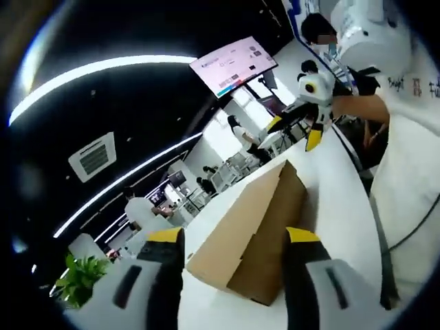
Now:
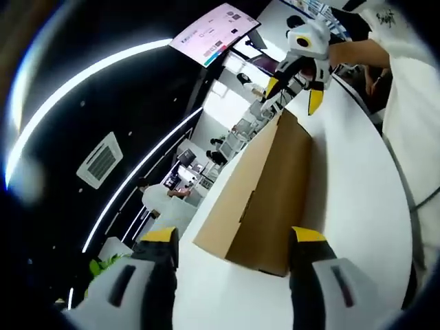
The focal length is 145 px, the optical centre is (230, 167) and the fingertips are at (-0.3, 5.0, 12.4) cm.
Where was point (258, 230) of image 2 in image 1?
[254, 264]
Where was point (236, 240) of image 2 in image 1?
[235, 274]
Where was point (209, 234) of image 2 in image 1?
[204, 263]
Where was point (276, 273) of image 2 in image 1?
[265, 302]
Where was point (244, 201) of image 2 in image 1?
[244, 241]
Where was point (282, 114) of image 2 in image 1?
[285, 166]
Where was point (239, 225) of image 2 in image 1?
[240, 261]
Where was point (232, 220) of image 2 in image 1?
[231, 254]
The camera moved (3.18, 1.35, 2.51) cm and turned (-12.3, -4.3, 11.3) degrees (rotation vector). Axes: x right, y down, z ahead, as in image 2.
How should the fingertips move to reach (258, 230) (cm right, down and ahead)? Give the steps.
Same point in image 1: (254, 264)
Lens distortion: too large to triangulate
Depth by eye ≈ 14.5 cm
Right of the camera ≈ 3.1 cm
Down from the camera ≈ 6.9 cm
From the fingertips = (right, down, depth) - fingertips = (3.1, 6.9, 14.5) - (-0.3, 5.0, 12.4) = (3.4, 1.9, 2.1) cm
Between the fingers? no
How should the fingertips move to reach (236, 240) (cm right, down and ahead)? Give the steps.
Same point in image 1: (235, 274)
Lens distortion: too large to triangulate
Depth by eye ≈ 12.9 cm
Right of the camera ≈ 0.6 cm
Down from the camera ≈ 7.2 cm
From the fingertips = (right, down, depth) - fingertips = (0.6, 7.2, 12.9) - (-0.3, 5.0, 12.4) = (0.9, 2.2, 0.5) cm
Between the fingers? no
